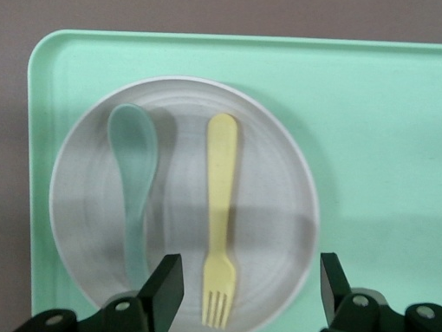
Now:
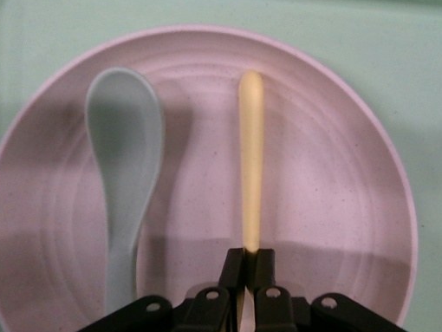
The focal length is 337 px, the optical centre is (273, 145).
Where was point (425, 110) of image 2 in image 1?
[331, 122]
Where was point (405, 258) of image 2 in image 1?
[311, 220]
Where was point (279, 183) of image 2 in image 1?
[234, 173]
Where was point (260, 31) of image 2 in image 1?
[218, 72]
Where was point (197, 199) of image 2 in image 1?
[181, 185]
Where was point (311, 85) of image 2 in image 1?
[249, 109]
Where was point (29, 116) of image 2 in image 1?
[75, 135]
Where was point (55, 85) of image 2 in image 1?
[89, 115]
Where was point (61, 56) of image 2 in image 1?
[92, 93]
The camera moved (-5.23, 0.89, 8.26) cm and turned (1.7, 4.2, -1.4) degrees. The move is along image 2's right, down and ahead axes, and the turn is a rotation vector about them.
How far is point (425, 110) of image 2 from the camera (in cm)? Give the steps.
Match in image 1: (331, 122)
Lens distortion: small
Corrected for the turn = (331, 122) rotated by (-1.7, -4.2, 1.4) degrees = (306, 133)
Disparity in x = 306 - 425 = -119 px
Pixels from centre = 306 - 273 = 33 px
Depth = (focal length * move right - pixels from centre * move ahead) / disparity = (337 * (-5.23) - 33 * 8.26) / (-119) = (-1762.51 - 272.58) / (-119) = -2035.09 / (-119) = 17.1 cm
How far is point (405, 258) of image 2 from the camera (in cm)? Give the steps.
Match in image 1: (311, 220)
Lens distortion: small
Corrected for the turn = (311, 220) rotated by (-1.7, -4.2, 1.4) degrees = (284, 231)
Disparity in x = 284 - 405 = -121 px
Pixels from centre = 284 - 273 = 11 px
Depth = (focal length * move right - pixels from centre * move ahead) / disparity = (337 * (-5.23) - 11 * 8.26) / (-121) = (-1762.51 - 90.86) / (-121) = -1853.37 / (-121) = 15.3 cm
